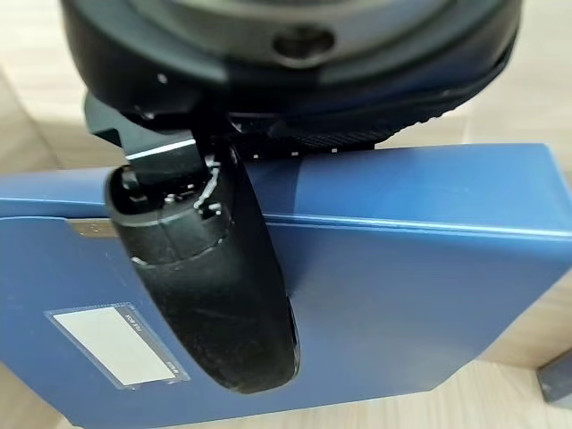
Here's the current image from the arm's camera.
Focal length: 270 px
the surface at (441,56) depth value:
0.043 m
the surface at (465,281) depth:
0.102 m
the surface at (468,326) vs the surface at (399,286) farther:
the surface at (468,326)
